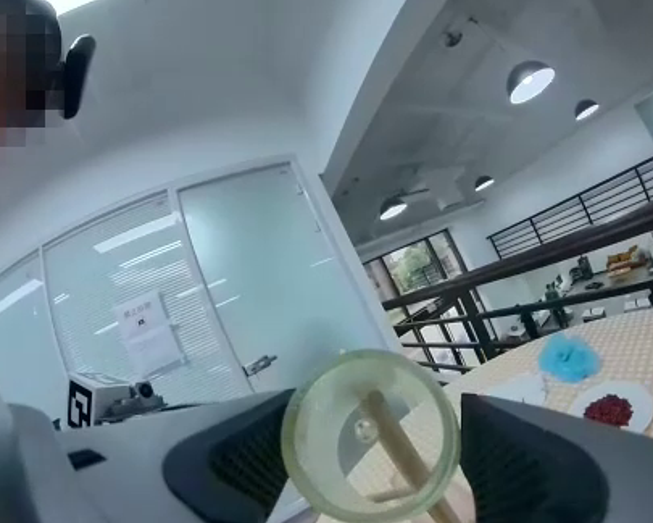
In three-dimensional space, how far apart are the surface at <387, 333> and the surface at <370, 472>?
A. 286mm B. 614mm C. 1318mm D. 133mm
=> C
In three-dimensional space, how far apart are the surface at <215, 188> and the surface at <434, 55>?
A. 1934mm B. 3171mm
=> B
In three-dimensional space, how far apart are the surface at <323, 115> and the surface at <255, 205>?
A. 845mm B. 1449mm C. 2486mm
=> A
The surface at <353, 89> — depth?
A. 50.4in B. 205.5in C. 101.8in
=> A
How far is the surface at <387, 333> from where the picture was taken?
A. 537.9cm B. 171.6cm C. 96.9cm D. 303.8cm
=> B
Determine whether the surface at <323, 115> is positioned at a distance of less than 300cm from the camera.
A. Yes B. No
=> A
